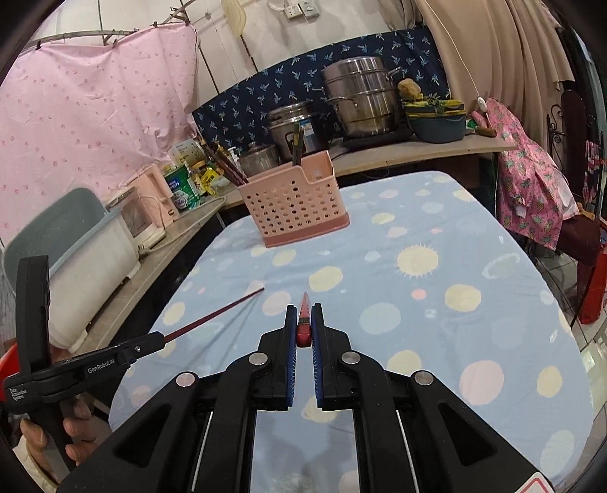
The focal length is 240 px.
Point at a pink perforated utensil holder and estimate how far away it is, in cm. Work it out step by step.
Position in the image: (291, 202)
Opposite edges: (251, 216), (338, 187)
Apparent size = √((338 − 251)² + (216 − 187)²) = 92 px
Real size ≈ 18.2 cm
Depth = focal length × real size ÷ apparent size = 240 × 18.2 ÷ 92 = 47.5 cm
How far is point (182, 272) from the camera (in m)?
0.717
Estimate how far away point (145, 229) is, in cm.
65.9
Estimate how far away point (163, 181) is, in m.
0.722
